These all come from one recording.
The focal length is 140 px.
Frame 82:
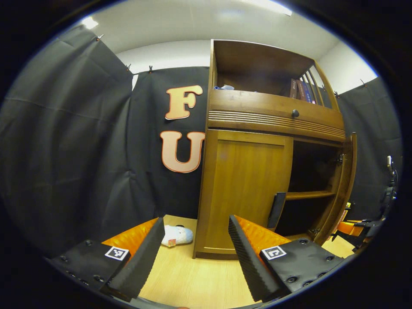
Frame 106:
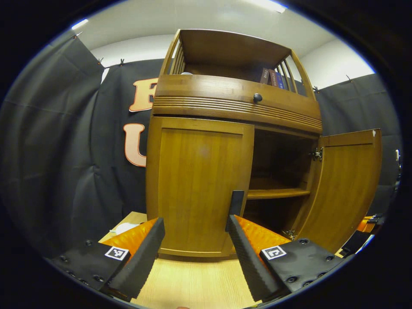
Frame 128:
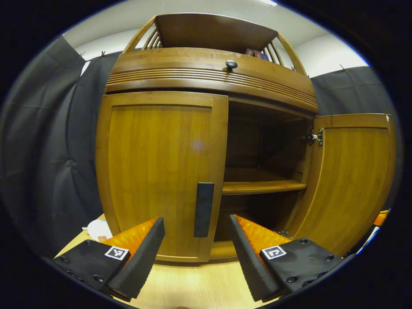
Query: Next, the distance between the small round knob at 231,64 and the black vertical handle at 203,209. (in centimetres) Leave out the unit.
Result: 34.8
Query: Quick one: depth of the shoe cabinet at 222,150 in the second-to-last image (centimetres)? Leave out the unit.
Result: 34.3
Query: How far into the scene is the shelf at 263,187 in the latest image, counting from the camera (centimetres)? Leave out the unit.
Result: 30.2
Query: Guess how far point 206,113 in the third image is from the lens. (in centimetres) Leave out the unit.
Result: 25.1
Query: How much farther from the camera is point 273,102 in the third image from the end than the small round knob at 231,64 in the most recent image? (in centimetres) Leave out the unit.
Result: 14.9
